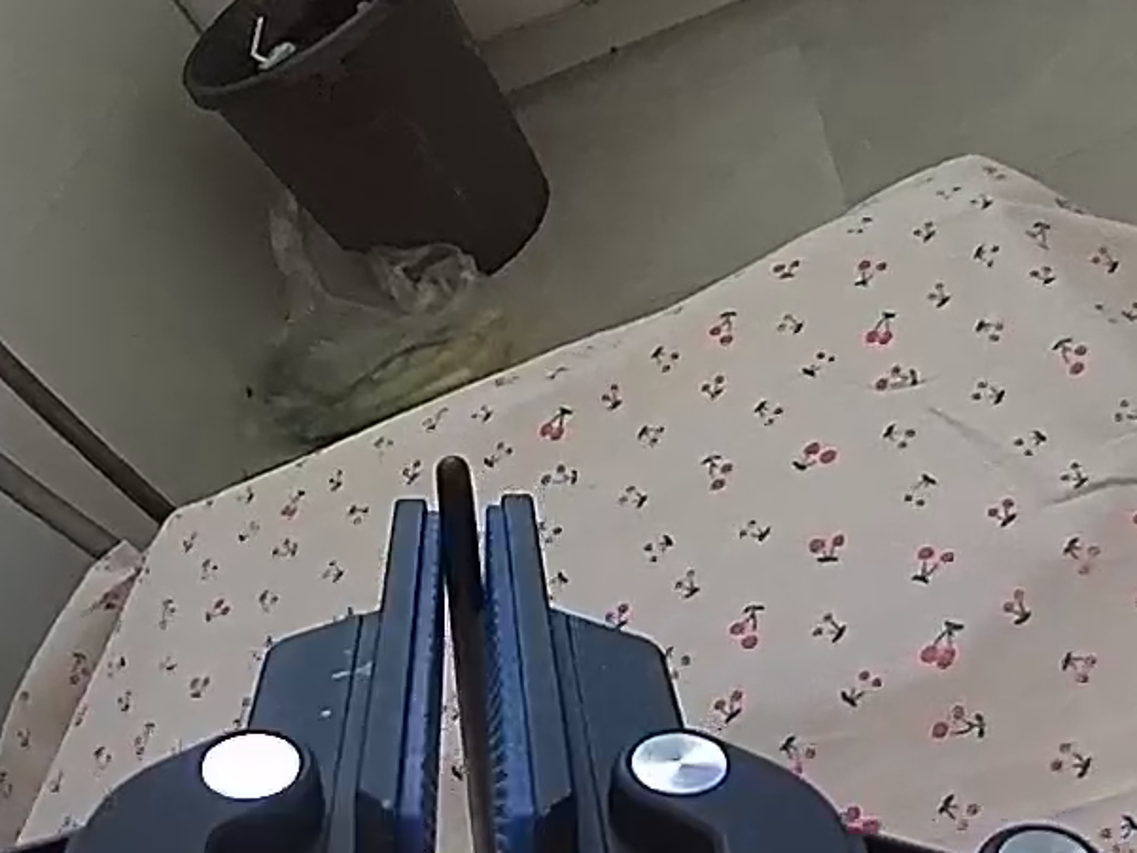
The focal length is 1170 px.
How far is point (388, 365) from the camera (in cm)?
102.5
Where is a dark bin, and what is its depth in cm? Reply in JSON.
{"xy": [384, 118], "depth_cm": 97.6}
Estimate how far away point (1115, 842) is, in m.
0.276
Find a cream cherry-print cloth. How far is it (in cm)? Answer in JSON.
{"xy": [973, 509], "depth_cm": 37.9}
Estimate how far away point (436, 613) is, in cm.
10.2
